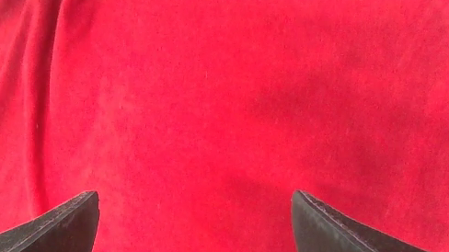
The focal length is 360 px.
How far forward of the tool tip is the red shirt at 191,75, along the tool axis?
Depth-wise, along the approach, the red shirt at 191,75 lies in front of the fingers by 9.5 centimeters.
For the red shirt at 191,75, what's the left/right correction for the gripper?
The lateral offset of the red shirt at 191,75 from the gripper fingertips is 0.2 centimeters left.
